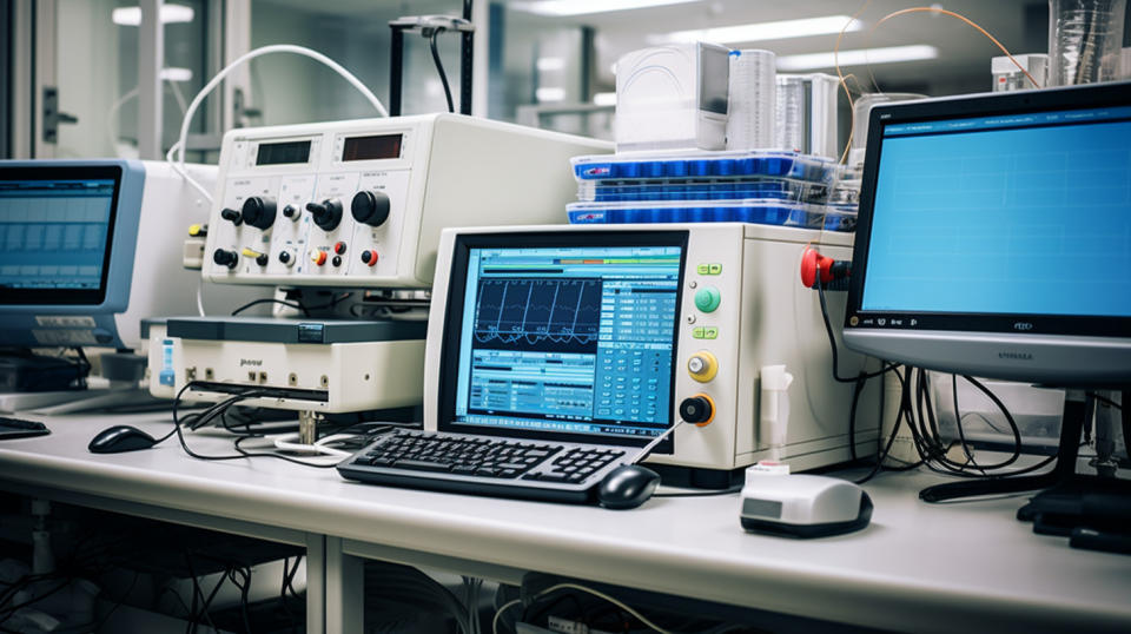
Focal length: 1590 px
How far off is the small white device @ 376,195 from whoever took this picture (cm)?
250.6 cm
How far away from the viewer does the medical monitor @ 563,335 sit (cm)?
229.1 cm
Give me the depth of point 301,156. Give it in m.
2.659 m
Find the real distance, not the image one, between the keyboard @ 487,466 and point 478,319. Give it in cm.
32.8 cm
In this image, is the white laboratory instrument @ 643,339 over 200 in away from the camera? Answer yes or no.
no
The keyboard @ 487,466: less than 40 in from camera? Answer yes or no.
no
